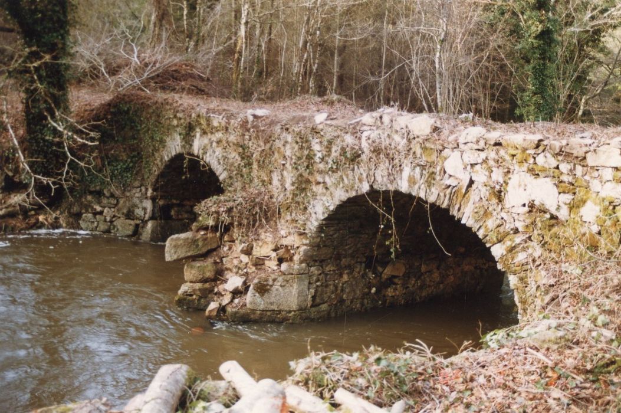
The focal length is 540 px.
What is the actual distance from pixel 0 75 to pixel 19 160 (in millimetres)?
1883

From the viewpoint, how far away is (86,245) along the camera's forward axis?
35.4ft

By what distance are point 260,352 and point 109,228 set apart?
263 inches

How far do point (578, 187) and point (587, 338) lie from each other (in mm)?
1409

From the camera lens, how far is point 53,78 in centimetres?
1141

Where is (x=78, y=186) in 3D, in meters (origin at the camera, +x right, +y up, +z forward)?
(-5.25, 0.45, 12.19)

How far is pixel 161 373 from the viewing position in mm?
3488

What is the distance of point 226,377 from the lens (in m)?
3.78

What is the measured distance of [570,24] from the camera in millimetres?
14703

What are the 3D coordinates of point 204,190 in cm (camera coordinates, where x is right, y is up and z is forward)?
(-241, 37, 1230)

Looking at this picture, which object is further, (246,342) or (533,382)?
(246,342)

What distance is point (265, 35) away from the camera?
57.1 ft

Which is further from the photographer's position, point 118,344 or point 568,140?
point 118,344

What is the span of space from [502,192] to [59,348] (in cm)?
536

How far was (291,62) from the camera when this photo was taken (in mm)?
17734

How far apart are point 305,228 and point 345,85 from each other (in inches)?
484

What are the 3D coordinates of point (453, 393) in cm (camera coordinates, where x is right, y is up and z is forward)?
(91, -119, 344)

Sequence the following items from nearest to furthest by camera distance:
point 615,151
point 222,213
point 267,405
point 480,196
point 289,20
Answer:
point 267,405 → point 615,151 → point 480,196 → point 222,213 → point 289,20

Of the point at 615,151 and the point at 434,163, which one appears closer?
the point at 615,151

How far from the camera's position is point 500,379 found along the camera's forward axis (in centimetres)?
354

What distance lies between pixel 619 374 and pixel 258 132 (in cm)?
624

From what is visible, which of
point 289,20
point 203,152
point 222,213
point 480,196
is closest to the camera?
point 480,196

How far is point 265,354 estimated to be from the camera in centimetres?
679
